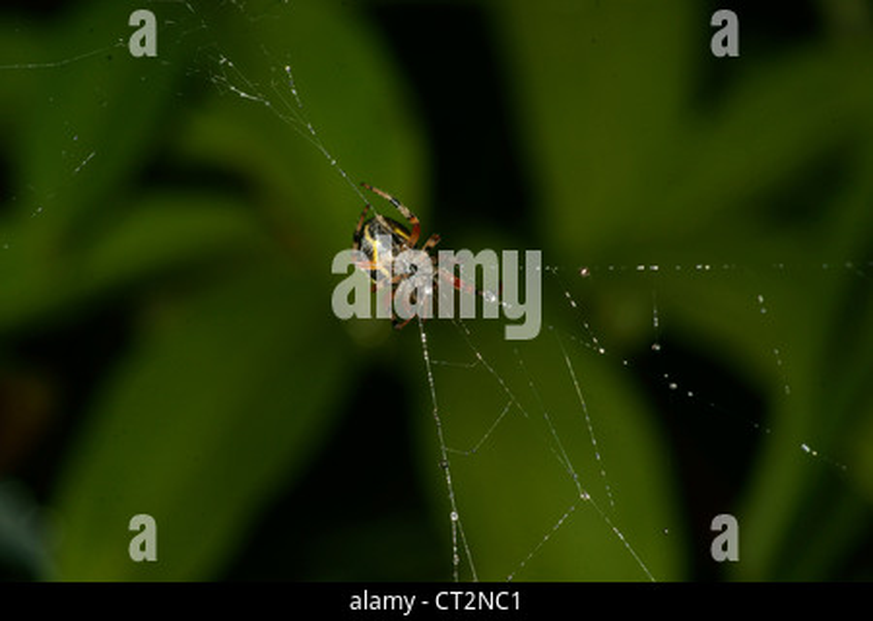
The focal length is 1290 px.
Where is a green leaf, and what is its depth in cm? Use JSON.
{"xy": [200, 431], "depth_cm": 15.6}
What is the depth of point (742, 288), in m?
0.169
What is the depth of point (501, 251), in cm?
17.3
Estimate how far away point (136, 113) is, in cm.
15.7
